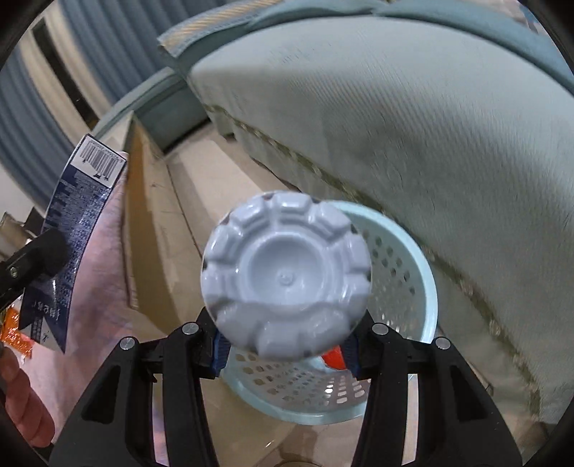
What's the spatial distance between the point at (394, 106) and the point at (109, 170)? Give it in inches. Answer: Straight line: 16.3 inches.
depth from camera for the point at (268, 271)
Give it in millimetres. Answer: The camera is 65 millimetres from the point at (268, 271).
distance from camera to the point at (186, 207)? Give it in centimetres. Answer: It's about 79.3 centimetres away.
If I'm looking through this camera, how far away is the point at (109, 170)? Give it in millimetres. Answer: The point at (109, 170) sits about 272 millimetres away.
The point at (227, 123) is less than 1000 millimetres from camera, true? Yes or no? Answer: yes
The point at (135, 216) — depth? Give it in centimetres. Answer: That's 29.8 centimetres.
